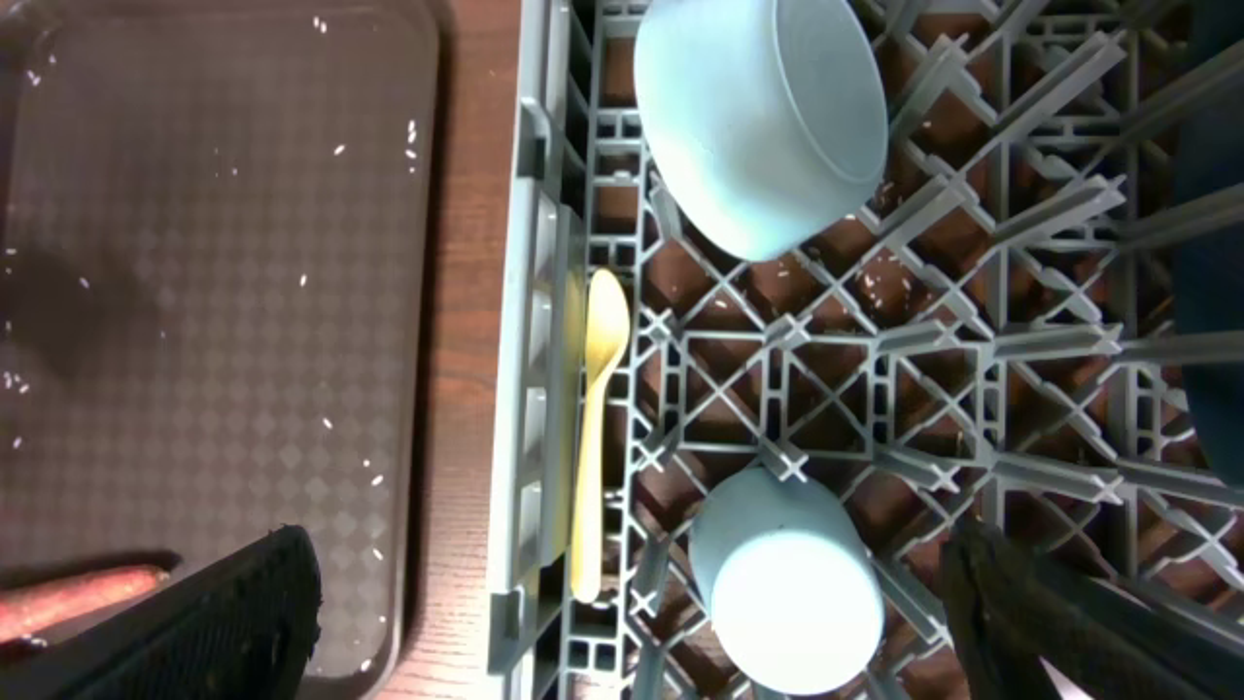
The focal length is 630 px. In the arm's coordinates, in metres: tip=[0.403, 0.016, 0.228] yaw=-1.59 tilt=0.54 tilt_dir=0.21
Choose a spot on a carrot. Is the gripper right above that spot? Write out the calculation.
Carrot: pixel (35, 605)
Spot straight below the gripper: (679, 461)
Gap right in the picture ≈ -0.356 m
Gap up in the picture ≈ -0.085 m
Picture right, in the arm's axes = (cos(yaw), sin(yaw)) = (cos(-1.59), sin(-1.59)) = (-0.019, -1.000)
Picture up, in the arm's axes = (-sin(yaw), cos(yaw)) = (1.000, -0.019)
Move = gap right × picture right + gap up × picture up = -0.356 × (-0.019, -1.000) + (-0.085) × (1.000, -0.019) = (-0.078, 0.358) m
Goal = tip + move = (0.403, 0.016) + (-0.078, 0.358) = (0.325, 0.374) m
Length of the move = √((-0.078)² + 0.358²) = 0.366 m
Lined up (within 0.02 m)? 0.366 ≥ 0.02, so no
